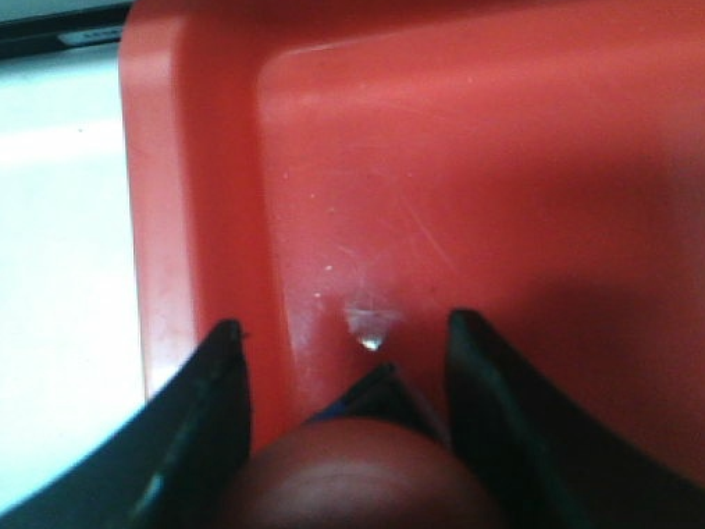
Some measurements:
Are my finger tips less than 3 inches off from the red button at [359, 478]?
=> yes
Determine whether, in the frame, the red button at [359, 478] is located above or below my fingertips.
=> below
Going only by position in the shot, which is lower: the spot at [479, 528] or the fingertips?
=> the spot at [479, 528]
